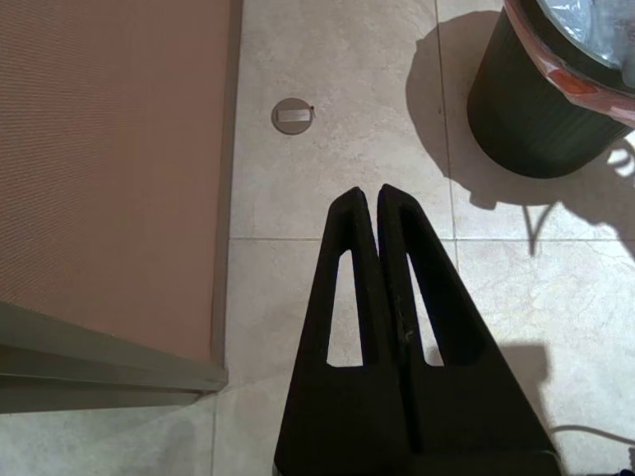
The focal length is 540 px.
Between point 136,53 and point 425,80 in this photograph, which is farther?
point 425,80

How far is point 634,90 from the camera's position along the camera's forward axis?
48.1 cm

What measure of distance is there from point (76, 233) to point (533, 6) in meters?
0.43

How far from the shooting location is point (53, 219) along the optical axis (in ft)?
0.90

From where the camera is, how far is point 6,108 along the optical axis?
0.23 meters

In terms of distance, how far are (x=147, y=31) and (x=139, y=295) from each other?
7.83 inches

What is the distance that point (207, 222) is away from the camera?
0.60 metres

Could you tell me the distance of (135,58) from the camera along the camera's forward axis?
0.38 m

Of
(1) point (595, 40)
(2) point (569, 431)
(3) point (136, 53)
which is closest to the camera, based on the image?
(3) point (136, 53)

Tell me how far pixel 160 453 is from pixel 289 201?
352 mm

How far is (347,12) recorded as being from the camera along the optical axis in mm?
863

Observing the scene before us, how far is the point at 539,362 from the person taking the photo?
0.68m

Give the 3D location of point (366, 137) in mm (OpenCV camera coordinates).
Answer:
(70, -146, 780)

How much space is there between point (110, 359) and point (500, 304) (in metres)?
0.52

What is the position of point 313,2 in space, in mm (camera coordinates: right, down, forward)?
(-7, -382, 868)

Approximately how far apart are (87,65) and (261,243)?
427 millimetres

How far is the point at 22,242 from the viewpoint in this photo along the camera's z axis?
25.0 cm

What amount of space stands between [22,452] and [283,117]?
54.5 cm

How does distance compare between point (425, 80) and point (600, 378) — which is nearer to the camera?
point (600, 378)

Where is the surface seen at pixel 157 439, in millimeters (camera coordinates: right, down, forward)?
(-192, 240, 650)

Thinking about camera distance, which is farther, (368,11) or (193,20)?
(368,11)

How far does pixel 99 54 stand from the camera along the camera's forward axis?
1.062 feet

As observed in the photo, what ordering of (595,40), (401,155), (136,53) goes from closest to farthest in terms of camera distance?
1. (136,53)
2. (595,40)
3. (401,155)
